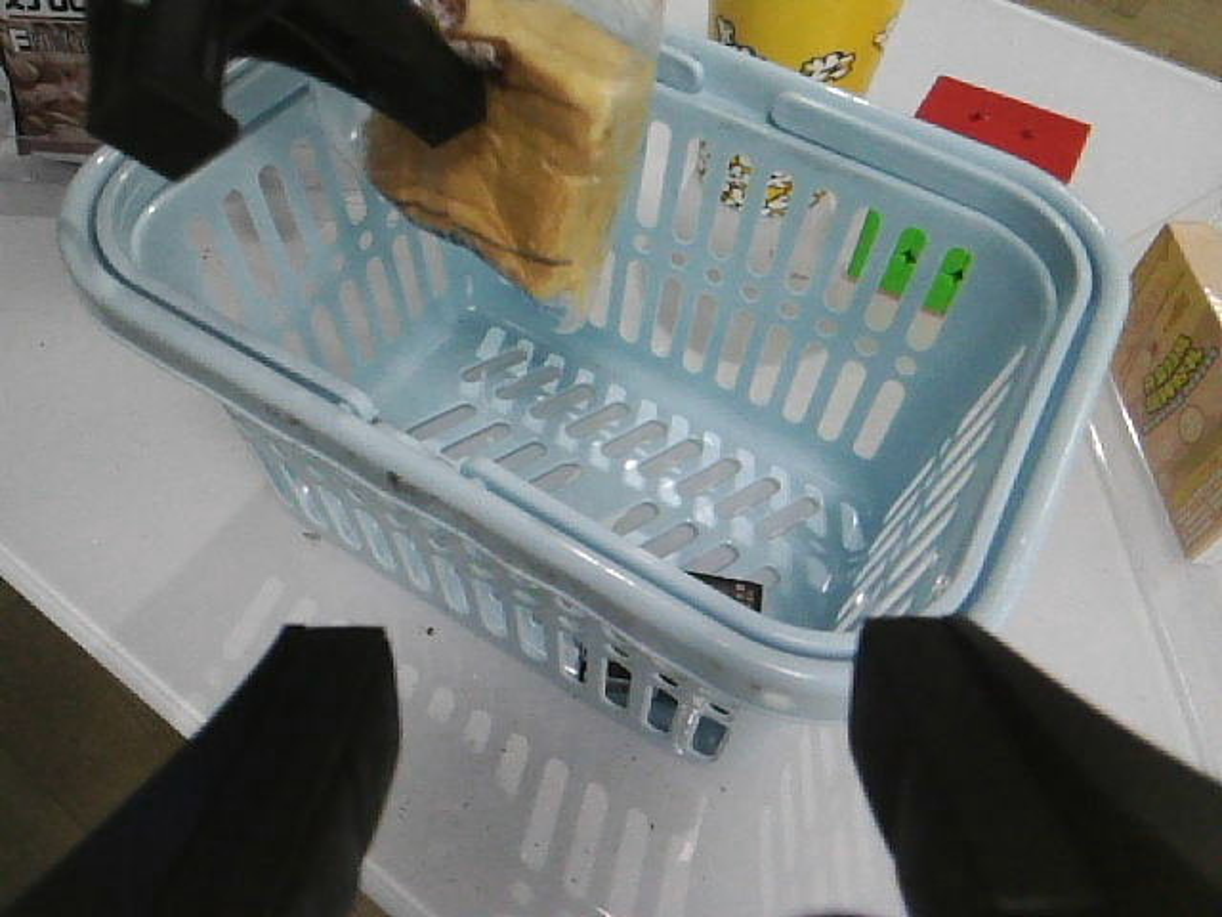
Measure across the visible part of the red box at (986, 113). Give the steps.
Physical size ≈ 8.8 cm
Opposite edges: (930, 88), (1080, 155)
Size in pixels = sqrt((1080 - 930)^2 + (155 - 88)^2) = 164 px
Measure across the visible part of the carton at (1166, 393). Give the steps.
Physical size ≈ 14.7 cm
Opposite edges: (1166, 226), (1166, 514)
Size in pixels = 514 - 226 = 288 px
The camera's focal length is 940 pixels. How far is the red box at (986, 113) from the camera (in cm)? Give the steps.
Depth = focal length * physical size / size in pixels = 940 * 8.8 / 164 = 50.4 cm
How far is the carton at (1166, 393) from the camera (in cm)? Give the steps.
Depth = focal length * physical size / size in pixels = 940 * 14.7 / 288 = 48.0 cm
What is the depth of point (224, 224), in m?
0.349
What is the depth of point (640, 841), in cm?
37.5
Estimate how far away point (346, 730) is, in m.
0.092
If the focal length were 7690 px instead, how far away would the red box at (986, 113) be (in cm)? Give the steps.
Depth = focal length * physical size / size in pixels = 7690 * 8.8 / 164 = 412.6 cm
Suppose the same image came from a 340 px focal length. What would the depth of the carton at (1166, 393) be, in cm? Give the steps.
Depth = focal length * physical size / size in pixels = 340 * 14.7 / 288 = 17.4 cm
